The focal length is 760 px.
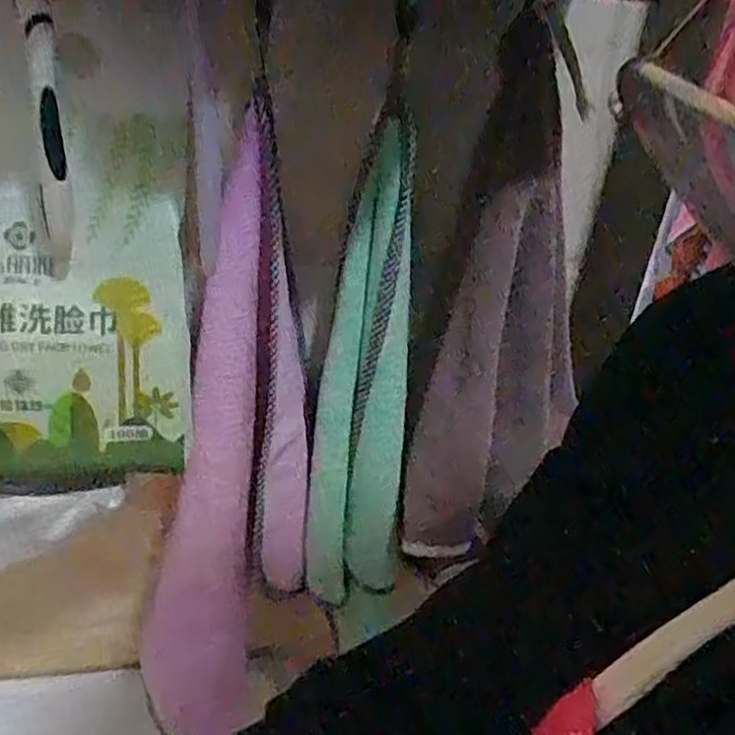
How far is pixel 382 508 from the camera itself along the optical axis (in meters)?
0.497

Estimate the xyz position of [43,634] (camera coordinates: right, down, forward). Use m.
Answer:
(-0.247, 0.203, 0.581)

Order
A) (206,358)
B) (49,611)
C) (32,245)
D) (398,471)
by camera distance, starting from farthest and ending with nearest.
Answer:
(49,611), (398,471), (206,358), (32,245)

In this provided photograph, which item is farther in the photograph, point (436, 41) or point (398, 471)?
point (398, 471)

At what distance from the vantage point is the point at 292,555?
19.50 inches

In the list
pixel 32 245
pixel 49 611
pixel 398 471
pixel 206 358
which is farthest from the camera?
pixel 49 611

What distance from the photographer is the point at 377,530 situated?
0.502m

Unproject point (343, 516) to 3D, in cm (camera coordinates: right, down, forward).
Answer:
(-1.6, 9.7, 49.3)

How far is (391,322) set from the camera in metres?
0.433

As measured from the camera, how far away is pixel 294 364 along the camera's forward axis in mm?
440

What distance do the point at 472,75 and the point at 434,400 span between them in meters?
0.178

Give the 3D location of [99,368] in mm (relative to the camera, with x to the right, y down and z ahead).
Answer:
(-129, 1, 366)

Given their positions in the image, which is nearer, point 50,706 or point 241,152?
point 241,152

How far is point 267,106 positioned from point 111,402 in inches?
6.45

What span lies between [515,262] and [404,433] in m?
0.130

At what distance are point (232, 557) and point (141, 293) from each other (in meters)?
0.194

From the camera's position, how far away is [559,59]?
388mm

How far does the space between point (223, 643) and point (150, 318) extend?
237 mm

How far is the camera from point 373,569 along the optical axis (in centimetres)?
51.0

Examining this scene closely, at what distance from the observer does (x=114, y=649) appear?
0.594m

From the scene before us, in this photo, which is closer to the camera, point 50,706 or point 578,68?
point 578,68

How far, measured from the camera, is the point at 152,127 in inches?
14.34

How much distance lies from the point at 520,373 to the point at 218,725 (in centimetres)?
30.1
